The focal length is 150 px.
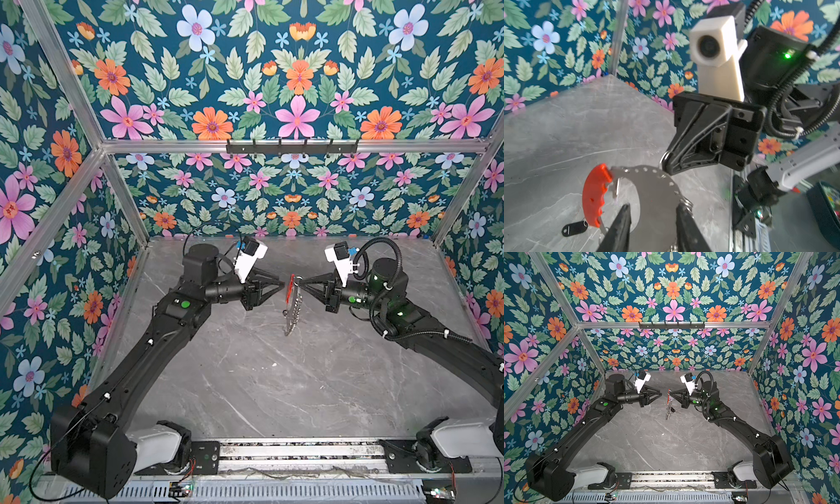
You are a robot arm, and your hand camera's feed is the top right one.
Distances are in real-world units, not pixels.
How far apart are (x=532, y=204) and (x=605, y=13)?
0.671 metres

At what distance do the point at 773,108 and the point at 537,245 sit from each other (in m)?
0.462

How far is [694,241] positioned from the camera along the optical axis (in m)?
0.066

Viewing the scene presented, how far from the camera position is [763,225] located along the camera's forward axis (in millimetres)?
528

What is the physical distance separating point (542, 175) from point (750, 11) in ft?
1.587

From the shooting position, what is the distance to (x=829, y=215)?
611mm

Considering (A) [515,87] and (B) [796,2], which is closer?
(A) [515,87]

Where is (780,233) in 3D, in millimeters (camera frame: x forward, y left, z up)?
(537, -346, -325)

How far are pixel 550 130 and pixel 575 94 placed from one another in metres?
0.198

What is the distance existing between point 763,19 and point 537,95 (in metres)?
0.822

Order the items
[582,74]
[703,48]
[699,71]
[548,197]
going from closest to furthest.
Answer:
[703,48], [699,71], [548,197], [582,74]

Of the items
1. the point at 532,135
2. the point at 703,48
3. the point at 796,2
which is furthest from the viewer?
the point at 796,2

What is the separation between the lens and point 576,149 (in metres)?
0.417

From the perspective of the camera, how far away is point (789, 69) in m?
0.204

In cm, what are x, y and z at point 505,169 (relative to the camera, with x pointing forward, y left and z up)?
(30.9, 38.8, -9.5)

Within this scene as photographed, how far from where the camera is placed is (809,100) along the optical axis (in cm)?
24.7

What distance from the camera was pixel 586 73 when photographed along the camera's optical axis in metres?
0.652

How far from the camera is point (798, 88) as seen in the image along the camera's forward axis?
0.266 metres

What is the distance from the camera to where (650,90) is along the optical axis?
2.708ft

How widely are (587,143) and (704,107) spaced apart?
16.29 inches

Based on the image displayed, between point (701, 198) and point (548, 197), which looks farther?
point (701, 198)

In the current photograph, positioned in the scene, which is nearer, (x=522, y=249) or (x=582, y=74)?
(x=522, y=249)

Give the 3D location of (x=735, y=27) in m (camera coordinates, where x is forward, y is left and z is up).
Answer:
(0.129, -0.050, 0.074)
